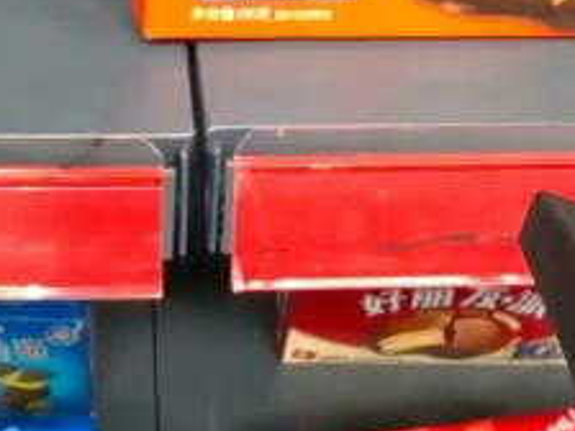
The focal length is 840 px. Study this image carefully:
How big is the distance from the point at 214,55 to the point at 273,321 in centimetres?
44.3

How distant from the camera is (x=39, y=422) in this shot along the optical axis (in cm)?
46.7

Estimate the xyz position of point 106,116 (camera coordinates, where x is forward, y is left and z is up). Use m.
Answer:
(0.236, 0.052, 0.028)

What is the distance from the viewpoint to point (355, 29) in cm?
26.3

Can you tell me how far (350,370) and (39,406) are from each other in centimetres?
24.0

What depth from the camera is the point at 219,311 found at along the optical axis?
677 mm

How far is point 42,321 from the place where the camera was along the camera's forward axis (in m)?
0.506

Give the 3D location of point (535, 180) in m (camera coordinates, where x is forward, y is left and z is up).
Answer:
(0.246, -0.067, 0.009)

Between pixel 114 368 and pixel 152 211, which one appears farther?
pixel 114 368

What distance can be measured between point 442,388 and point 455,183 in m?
0.450

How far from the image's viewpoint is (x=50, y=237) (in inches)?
8.99

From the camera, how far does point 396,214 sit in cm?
24.4

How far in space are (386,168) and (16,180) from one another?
0.331ft

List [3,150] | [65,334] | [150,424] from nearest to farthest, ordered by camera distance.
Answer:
[3,150] < [65,334] < [150,424]

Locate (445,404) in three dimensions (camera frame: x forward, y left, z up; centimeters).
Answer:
(65.6, -11.6, -14.3)

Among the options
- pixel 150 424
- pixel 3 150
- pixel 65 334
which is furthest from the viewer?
pixel 150 424

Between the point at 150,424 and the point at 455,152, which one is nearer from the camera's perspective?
the point at 455,152

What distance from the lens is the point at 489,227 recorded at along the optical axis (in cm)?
25.0

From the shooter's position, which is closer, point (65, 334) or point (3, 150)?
point (3, 150)

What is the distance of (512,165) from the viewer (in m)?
0.244

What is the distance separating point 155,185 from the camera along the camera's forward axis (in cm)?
22.7

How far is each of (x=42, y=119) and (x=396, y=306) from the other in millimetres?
424

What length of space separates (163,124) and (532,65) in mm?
115
